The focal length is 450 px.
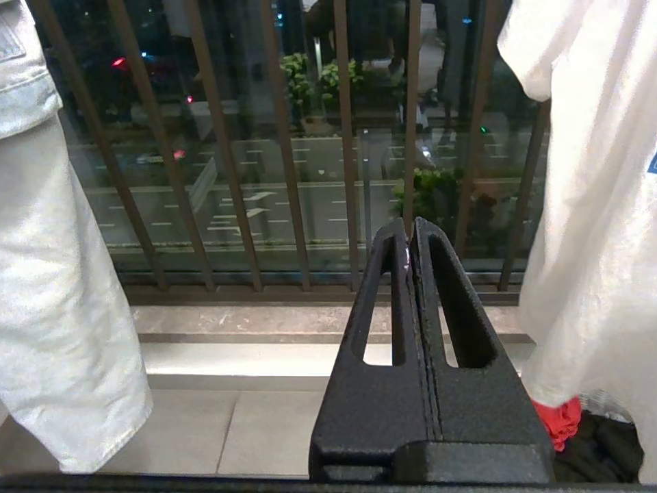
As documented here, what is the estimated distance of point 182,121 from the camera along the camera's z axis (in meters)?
0.924

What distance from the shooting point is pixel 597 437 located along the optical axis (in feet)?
2.656

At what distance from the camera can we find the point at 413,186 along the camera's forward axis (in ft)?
3.185

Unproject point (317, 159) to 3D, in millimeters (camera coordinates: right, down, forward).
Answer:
(-23, -183, 954)

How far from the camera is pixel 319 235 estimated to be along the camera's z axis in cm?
108.1

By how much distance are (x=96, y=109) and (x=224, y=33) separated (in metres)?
0.319

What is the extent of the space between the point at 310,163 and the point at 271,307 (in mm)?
409

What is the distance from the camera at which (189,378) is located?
1.270 metres

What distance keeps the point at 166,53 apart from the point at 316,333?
0.677 m

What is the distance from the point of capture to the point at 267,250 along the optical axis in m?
1.126

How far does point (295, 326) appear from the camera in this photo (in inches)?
44.26

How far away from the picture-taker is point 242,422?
121.6 cm

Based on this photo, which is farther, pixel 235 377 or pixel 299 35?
pixel 235 377

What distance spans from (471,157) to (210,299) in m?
0.738

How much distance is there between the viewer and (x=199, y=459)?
1.158m

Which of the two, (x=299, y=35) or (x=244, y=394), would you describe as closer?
(x=299, y=35)

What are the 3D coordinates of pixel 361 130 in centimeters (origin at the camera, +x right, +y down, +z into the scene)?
(6.6, -23.4, 90.0)

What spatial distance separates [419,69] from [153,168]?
23.52 inches

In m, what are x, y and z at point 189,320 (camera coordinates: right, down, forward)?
(-0.351, 0.189, 1.169)

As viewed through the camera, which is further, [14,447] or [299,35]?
[14,447]

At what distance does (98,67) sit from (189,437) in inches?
35.40
